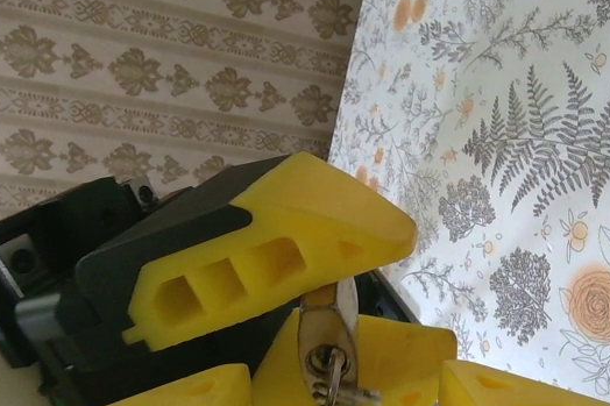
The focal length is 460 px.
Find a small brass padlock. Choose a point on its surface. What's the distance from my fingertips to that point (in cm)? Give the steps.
Where the fingertips would meet: pixel (345, 383), depth: about 9.3 cm
Small brass padlock: pixel (327, 327), depth: about 9.5 cm
Ahead = object depth - fingertip depth = 9.5 - 9.3 = 0.2 cm
Right of the fingertips: about -0.4 cm
Down from the fingertips: about -1.1 cm
Distance = sqrt(ahead^2 + right^2 + down^2) = sqrt(0.2^2 + (-0.4)^2 + (-1.1)^2) = 1.2 cm
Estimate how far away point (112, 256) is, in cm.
9.4
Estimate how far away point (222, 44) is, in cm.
68.0
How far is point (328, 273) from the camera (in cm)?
9.7
